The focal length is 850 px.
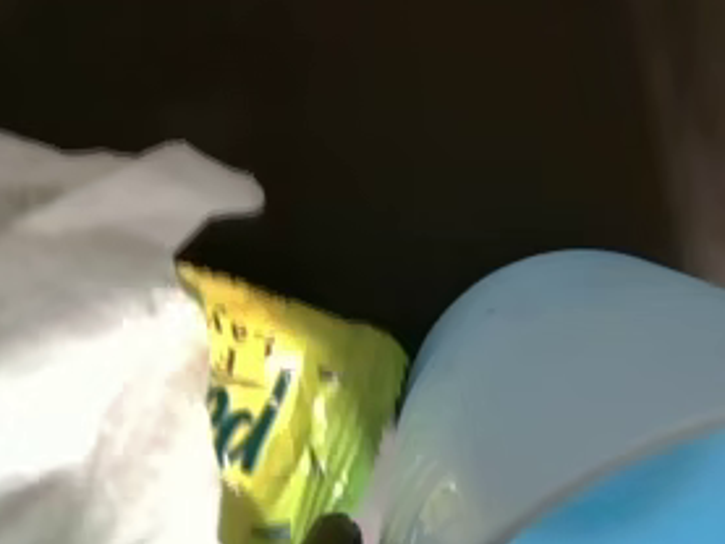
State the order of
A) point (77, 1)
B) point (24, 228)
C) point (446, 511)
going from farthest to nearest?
1. point (77, 1)
2. point (24, 228)
3. point (446, 511)

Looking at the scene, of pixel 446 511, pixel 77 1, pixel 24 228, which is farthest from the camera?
pixel 77 1

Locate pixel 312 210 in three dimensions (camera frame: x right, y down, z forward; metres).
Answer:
(-0.008, -0.010, 0.140)

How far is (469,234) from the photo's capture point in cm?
14.4

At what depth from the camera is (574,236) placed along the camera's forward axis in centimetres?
14.6

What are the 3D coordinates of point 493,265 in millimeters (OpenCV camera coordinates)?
(22, -1, 146)

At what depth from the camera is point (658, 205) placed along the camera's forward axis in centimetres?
14.7

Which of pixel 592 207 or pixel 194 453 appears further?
pixel 592 207

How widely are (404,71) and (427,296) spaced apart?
3.8 centimetres

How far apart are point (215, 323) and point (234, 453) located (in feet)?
0.077

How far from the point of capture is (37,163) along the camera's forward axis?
10.9 cm

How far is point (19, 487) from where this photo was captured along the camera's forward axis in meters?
0.122

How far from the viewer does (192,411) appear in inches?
4.79

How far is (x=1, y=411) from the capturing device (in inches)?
4.47

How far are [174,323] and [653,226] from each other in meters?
0.083

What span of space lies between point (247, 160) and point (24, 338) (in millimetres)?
45

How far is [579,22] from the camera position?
138mm

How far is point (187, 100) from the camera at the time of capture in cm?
13.3

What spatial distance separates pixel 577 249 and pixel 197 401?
0.069 meters

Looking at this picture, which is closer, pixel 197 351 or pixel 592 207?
pixel 197 351

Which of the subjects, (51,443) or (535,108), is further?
(535,108)

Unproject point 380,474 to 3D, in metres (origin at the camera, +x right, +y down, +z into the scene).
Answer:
(0.003, 0.031, 0.131)
